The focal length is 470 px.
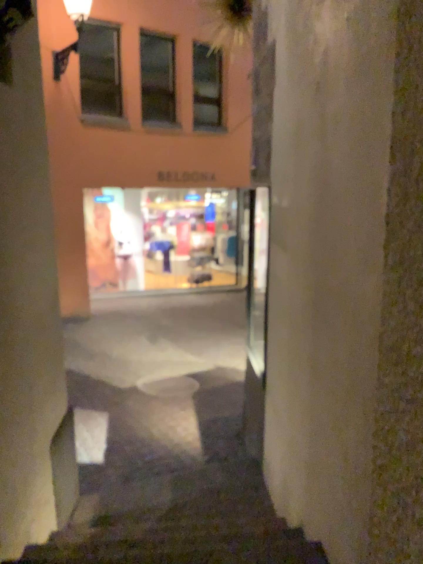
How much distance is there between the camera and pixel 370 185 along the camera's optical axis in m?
1.38

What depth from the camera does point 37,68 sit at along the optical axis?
94.2 inches

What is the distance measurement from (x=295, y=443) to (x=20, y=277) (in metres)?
1.60

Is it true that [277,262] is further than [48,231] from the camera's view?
Yes

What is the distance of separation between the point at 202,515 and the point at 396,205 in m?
2.41

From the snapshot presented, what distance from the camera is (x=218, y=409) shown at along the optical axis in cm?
485

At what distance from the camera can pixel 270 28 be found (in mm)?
2941

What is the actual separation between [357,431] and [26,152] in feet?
6.00

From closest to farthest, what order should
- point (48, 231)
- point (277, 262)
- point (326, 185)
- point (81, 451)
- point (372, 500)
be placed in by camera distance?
1. point (372, 500)
2. point (326, 185)
3. point (48, 231)
4. point (277, 262)
5. point (81, 451)

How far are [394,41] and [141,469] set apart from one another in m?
3.27

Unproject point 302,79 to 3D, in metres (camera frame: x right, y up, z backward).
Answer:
(0.43, 0.92, -2.22)

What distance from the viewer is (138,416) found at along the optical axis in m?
4.57

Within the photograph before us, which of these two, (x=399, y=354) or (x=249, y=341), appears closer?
(x=399, y=354)

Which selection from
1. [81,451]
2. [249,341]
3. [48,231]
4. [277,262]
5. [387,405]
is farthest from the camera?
[249,341]

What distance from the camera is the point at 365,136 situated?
140cm

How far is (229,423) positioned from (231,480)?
1.16m

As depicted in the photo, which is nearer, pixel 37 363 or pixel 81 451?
pixel 37 363

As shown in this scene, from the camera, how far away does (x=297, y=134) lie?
2385mm

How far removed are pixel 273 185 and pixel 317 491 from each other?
1619 mm

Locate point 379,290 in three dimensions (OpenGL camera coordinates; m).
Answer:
(0.48, -0.04, -1.34)

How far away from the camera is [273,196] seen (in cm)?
277

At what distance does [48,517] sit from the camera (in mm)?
2422

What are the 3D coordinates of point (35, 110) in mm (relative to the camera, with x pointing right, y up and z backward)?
(-861, 814, -2328)
